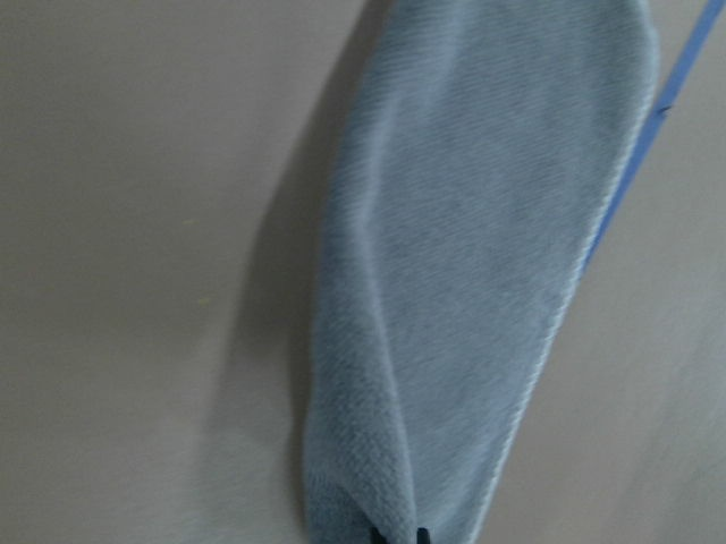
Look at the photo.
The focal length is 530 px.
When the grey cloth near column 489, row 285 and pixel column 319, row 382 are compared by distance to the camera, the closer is pixel column 319, row 382.
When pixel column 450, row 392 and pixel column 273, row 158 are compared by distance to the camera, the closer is pixel column 273, row 158.
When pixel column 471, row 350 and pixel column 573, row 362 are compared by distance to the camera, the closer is pixel column 471, row 350.
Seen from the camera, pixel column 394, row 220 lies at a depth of 18.7 cm.
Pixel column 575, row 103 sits 21.3 cm from the camera.
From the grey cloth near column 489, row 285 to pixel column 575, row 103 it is 8.2 cm.
